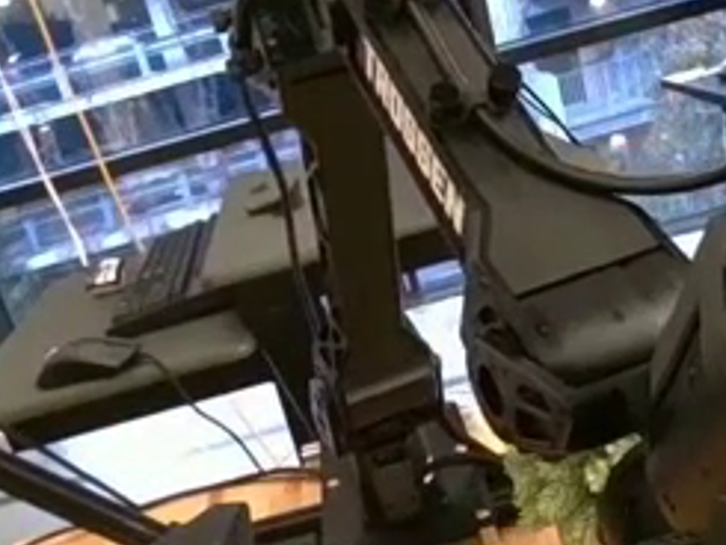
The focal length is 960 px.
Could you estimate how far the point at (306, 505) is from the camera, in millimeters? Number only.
782

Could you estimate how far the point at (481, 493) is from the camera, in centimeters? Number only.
68.2

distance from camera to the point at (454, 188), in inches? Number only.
14.0

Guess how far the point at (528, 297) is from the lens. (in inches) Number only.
12.2

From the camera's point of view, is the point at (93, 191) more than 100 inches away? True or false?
True

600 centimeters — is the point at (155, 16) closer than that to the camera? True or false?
True

